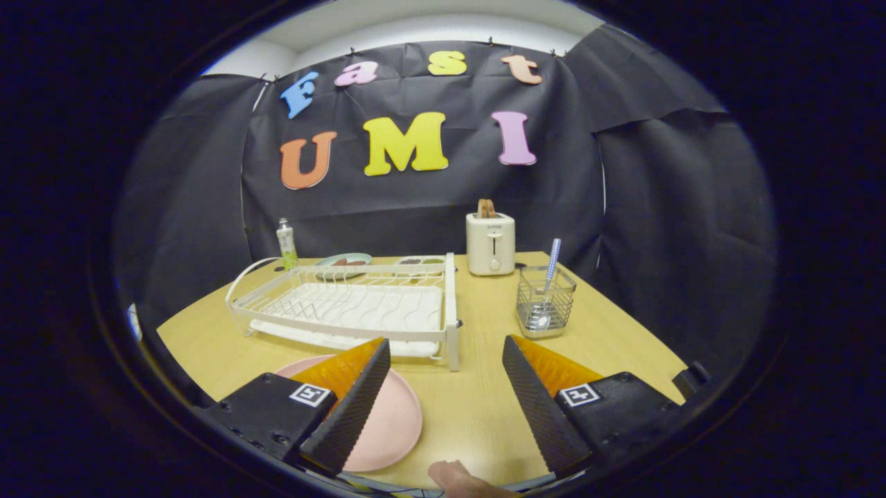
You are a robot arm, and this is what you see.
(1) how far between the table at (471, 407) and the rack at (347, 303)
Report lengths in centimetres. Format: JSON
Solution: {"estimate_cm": 35.7}
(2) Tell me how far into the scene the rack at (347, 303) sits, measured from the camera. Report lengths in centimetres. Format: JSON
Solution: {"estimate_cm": 44.0}
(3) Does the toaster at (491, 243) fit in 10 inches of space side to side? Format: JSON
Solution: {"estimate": true}
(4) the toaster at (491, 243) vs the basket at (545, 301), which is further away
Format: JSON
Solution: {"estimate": "toaster"}
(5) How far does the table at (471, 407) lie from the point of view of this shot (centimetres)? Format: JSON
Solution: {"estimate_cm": 19.5}
